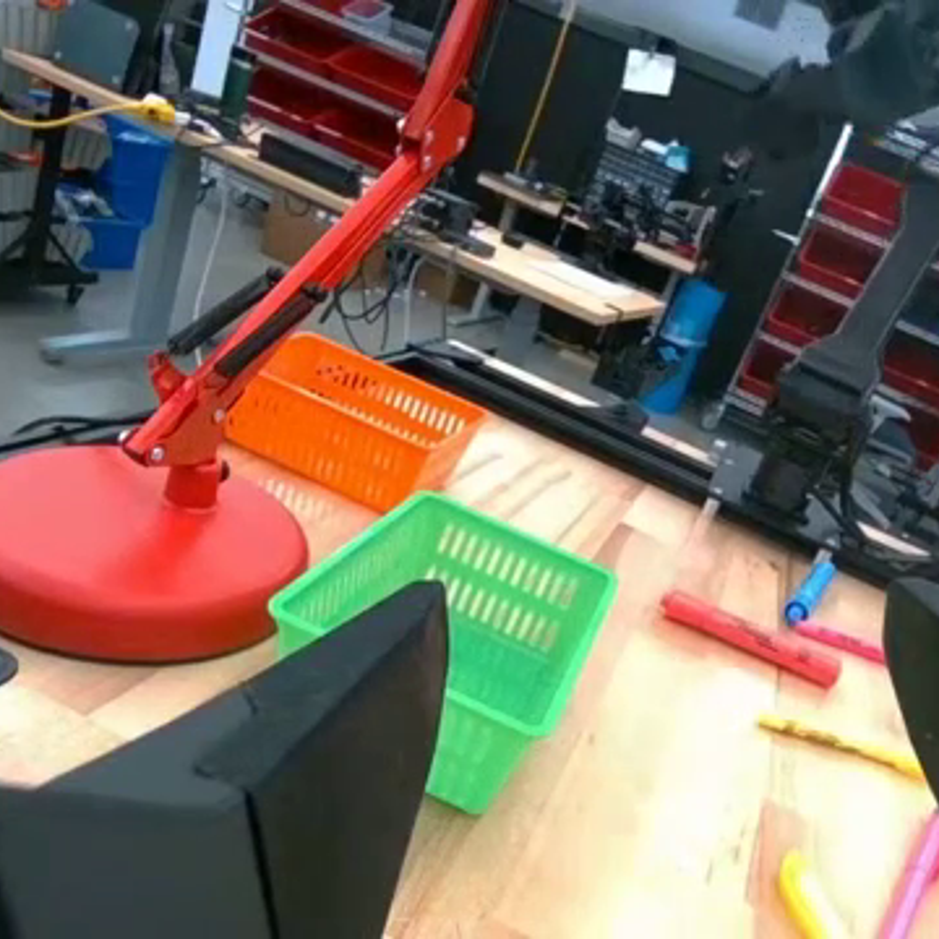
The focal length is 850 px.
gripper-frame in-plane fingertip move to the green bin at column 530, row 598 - Left by 47 millimeters, down by 154 millimeters
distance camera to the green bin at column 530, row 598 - 440 millimeters
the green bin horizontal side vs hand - Left
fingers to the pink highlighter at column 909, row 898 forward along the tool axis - 194 millimeters
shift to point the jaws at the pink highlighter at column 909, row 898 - Right by 129 millimeters, down by 252 millimeters
